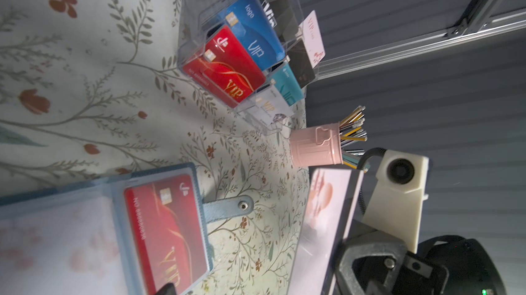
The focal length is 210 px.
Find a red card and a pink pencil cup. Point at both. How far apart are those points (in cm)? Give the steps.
Red card: at (160, 202), depth ≈ 15.5 cm
Pink pencil cup: at (316, 149), depth ≈ 47.5 cm
Gap in the image plane ≈ 20.1 cm
Depth gap = 47.5 − 15.5 = 32.0 cm
Straight-line distance = √(gap in the image plane² + depth gap²) = √(20.1² + 32.0²) = 37.8 cm
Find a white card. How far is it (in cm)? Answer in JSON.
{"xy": [310, 26], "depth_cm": 27.6}
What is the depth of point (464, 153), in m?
0.564
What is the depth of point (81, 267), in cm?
11.1
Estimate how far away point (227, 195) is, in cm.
25.5
